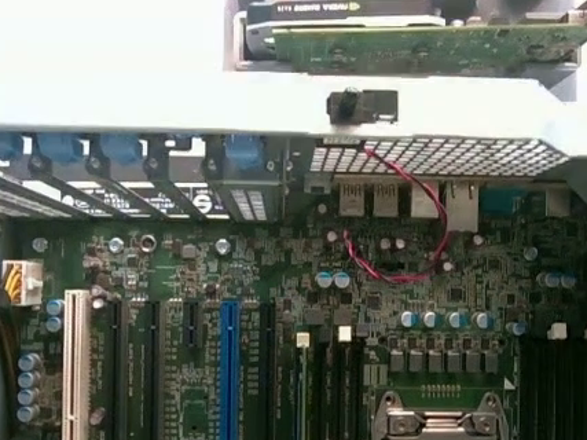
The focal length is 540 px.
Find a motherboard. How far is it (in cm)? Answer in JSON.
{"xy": [219, 358], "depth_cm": 29.9}
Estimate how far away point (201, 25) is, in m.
0.311
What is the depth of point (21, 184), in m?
0.207
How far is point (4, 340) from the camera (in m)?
0.287
